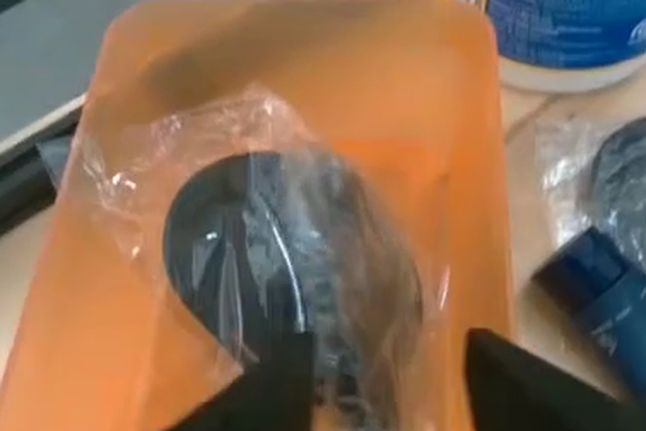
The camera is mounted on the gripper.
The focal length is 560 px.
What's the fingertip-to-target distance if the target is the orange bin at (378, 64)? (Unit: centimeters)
12 centimeters
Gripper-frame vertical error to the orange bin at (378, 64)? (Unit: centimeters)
5 centimeters up
